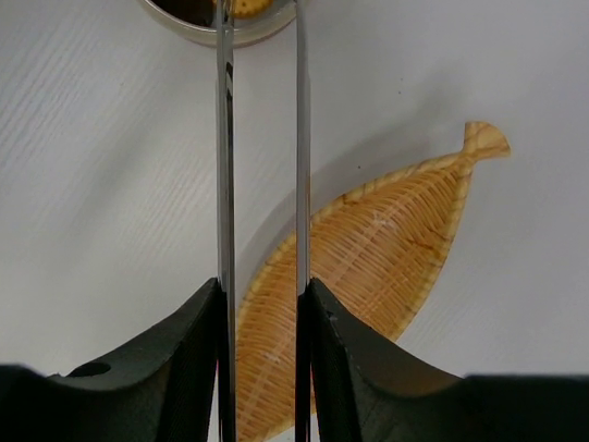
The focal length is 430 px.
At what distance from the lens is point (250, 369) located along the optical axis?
307 mm

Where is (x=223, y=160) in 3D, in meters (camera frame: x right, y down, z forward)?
(-0.048, -0.040, 0.284)

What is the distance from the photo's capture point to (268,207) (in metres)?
0.295

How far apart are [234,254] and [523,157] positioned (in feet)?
0.696

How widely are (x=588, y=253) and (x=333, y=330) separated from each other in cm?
31.2

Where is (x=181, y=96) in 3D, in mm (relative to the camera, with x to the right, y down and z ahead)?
(-73, -80, 271)

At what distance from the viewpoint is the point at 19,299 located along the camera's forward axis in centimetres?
29.7

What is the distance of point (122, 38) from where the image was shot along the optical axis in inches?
10.20

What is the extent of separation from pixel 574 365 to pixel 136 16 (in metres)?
0.416

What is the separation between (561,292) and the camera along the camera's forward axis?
0.333 metres

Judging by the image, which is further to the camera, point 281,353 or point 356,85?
point 281,353

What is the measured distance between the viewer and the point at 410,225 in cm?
28.8

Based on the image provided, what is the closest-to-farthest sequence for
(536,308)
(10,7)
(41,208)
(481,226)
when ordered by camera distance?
1. (10,7)
2. (41,208)
3. (481,226)
4. (536,308)

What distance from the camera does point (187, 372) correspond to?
78 millimetres

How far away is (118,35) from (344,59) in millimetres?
142

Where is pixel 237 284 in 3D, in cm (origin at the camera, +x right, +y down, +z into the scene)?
(-4.1, 4.6, 30.9)

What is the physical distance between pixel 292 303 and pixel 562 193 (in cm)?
20.8

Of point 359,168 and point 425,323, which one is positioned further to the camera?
point 425,323

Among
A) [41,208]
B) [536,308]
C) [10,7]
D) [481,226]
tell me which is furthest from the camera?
[536,308]

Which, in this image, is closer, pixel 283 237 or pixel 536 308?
pixel 283 237

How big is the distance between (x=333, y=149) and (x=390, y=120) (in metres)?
0.042

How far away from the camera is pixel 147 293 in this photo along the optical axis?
1.000ft

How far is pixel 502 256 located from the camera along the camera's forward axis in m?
0.321
